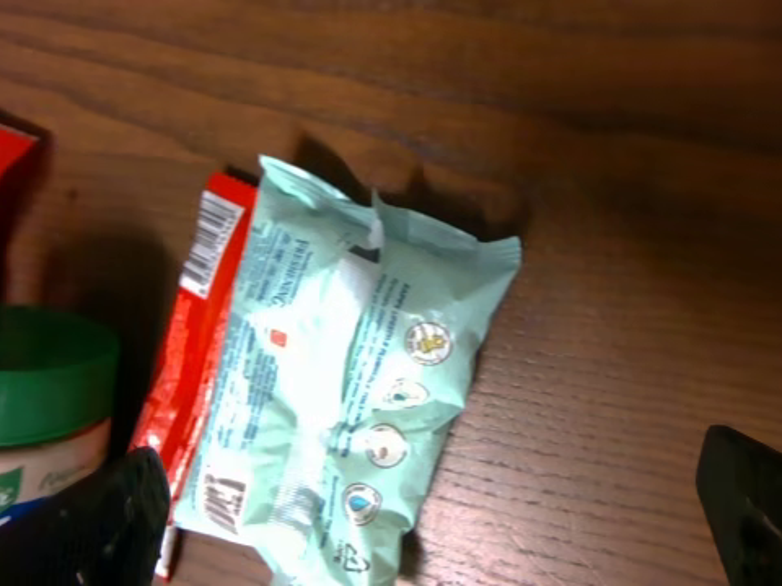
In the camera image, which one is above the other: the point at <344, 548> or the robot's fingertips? the robot's fingertips
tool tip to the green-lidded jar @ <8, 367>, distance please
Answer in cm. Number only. 13.2
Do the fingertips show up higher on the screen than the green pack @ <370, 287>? no
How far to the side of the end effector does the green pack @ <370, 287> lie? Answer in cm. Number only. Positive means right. -1.3
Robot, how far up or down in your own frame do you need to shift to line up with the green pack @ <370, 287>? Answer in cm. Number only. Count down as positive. -1.3
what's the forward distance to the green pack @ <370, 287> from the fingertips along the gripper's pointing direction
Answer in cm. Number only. 5.8
